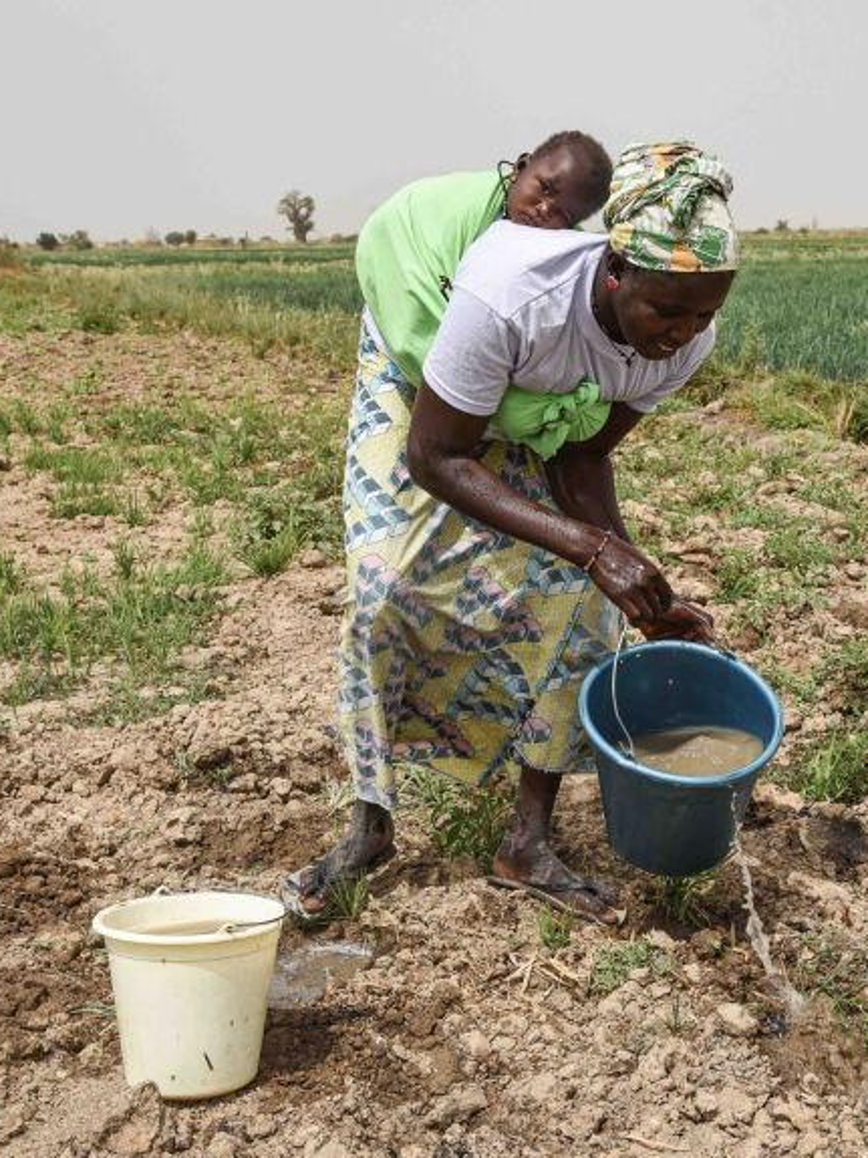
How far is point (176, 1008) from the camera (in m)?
1.892
